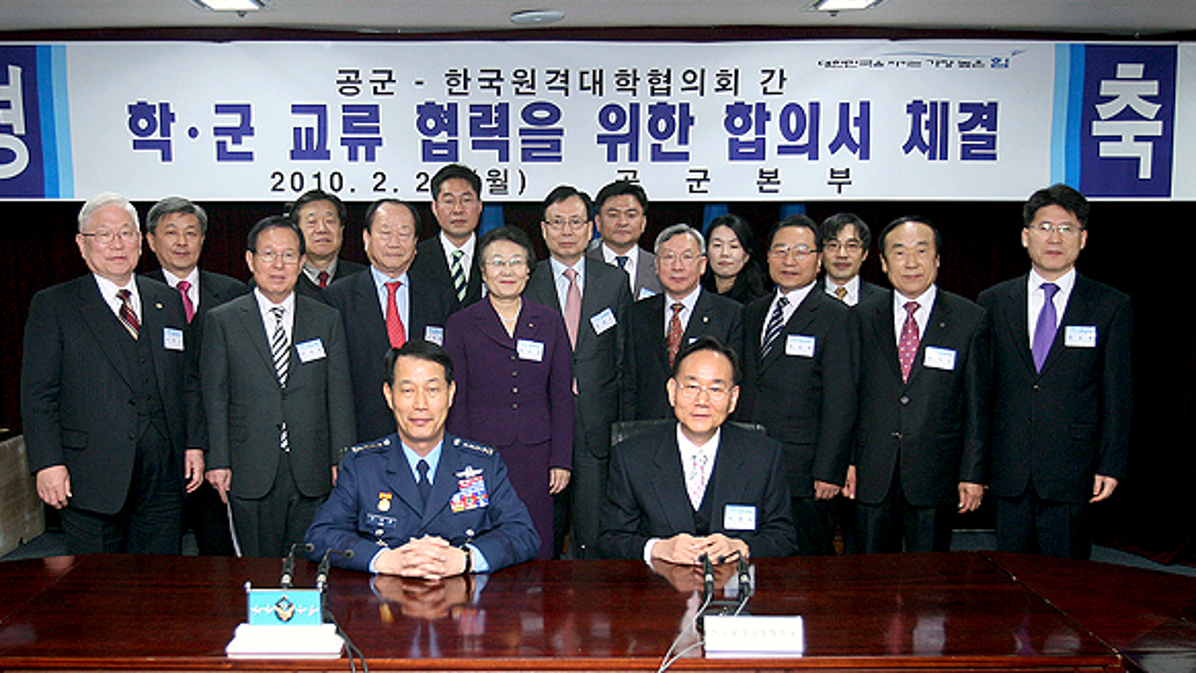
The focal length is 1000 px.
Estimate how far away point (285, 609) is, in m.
2.012
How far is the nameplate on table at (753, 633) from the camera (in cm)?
197.5
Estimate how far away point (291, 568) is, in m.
2.151
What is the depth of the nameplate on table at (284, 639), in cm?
196.4
